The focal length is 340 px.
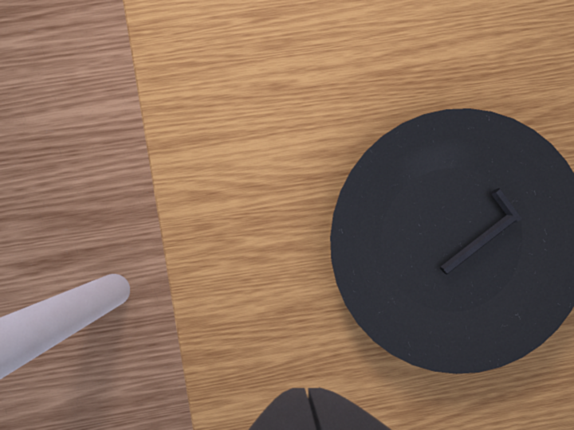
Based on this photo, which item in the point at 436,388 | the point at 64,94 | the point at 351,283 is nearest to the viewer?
the point at 351,283

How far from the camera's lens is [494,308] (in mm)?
301

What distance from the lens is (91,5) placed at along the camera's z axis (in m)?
0.94

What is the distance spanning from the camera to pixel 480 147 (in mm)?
294

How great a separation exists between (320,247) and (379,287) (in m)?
0.06

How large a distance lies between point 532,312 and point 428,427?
13.7cm

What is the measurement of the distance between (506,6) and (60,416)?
129.2 cm

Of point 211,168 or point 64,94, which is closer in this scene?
point 211,168

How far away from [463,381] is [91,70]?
1.09 meters

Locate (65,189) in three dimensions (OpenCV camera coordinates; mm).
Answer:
(-610, -69, 946)

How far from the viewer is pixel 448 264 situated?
11.61 inches

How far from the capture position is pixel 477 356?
29.0 centimetres

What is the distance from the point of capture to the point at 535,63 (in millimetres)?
305

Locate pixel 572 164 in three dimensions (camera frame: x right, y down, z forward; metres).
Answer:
(0.256, -0.045, 0.308)

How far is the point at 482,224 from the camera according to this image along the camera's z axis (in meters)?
0.30

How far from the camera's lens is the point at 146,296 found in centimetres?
95.9

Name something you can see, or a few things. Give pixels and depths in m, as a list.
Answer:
- plate (435, 218): 0.301 m
- hex key (487, 234): 0.295 m

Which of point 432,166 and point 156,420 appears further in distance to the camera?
point 156,420
